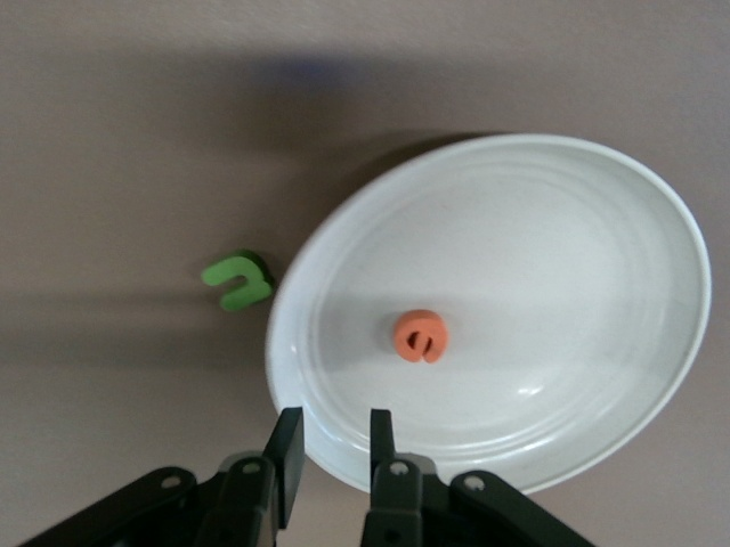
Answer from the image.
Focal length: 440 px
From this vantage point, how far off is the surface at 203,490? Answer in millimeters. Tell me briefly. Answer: The camera is separated from the surface at 203,490 by 115 mm.
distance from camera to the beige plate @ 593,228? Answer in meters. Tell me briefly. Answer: The camera sees the beige plate @ 593,228 at a depth of 0.194 m.
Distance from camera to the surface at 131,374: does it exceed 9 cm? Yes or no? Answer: yes
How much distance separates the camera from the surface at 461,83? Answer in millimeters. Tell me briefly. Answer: The surface at 461,83 sits 169 mm from the camera.
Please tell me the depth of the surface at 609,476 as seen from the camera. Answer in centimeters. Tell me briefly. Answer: The surface at 609,476 sits 27.8 cm from the camera.
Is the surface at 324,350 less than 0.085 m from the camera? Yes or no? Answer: no
